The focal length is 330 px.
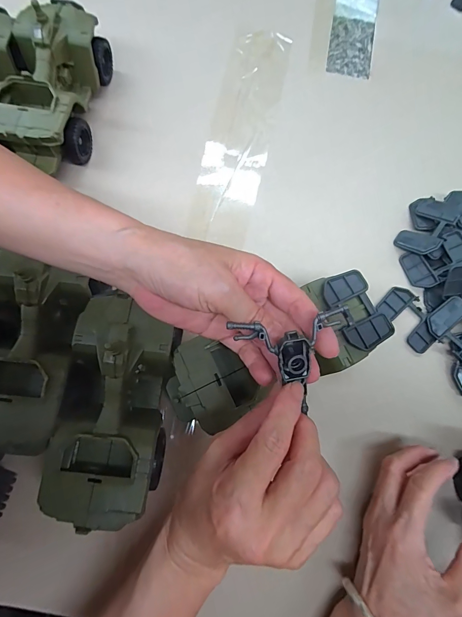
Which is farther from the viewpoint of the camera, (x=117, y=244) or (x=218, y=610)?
(x=218, y=610)

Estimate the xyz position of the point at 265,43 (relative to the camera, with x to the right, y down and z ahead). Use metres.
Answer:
(0.046, -0.351, 0.437)

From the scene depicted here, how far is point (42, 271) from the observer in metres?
0.28

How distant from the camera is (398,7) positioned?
0.46 metres

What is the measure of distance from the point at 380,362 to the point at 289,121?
306mm

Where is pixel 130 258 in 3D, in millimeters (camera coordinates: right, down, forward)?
(-62, -31, 209)

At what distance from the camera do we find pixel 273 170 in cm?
40.6

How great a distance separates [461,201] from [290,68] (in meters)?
0.27

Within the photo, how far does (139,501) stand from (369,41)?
0.60 m

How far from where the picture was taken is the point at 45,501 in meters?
0.25

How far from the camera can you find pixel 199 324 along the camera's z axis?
0.779 feet

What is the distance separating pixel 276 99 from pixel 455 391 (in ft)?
1.31

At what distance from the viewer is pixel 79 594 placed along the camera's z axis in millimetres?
301

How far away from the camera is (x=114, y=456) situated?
0.28 metres

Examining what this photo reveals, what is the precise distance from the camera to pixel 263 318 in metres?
0.21

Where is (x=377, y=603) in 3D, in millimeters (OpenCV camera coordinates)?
(107, 216, 245)

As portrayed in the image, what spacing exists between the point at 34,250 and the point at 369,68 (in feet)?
1.55

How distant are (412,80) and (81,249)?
481 mm

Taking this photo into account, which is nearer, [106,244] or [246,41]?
[106,244]

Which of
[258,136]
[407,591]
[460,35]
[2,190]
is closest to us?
[2,190]

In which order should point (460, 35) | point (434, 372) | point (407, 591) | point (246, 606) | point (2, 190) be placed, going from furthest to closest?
point (460, 35), point (434, 372), point (246, 606), point (407, 591), point (2, 190)

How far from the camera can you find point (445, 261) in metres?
0.36

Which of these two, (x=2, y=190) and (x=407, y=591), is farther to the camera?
(x=407, y=591)
